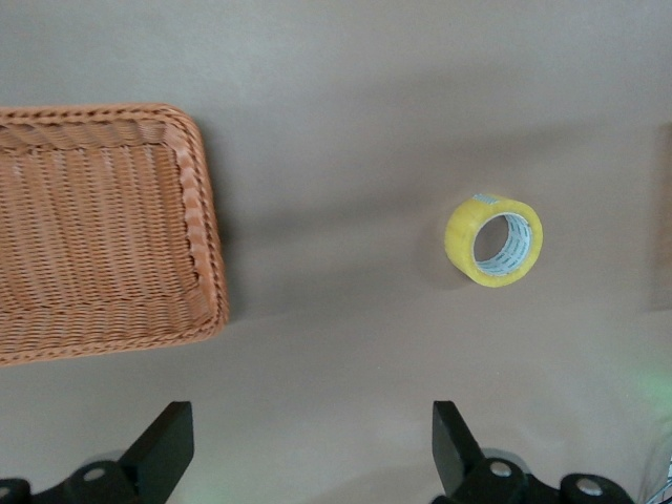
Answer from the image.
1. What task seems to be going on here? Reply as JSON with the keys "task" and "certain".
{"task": "possibly picking up the roll of tape and putting it in the basket", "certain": false}
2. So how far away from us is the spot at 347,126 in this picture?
~46.4cm.
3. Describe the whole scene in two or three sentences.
A roll of yellow tape stands out on a plain grey surface, with part of an orange-brown woven basket at the left. Two black gripper fingers reach in from the bottom edge, spread apart. There is a blurry brownish patch at the right edge and a faint green glow near the lower right.
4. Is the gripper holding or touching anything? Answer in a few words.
No, it's open and empty.
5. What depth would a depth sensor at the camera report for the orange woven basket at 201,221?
~40.4cm.
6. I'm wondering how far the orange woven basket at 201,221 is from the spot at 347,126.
~19.4cm.
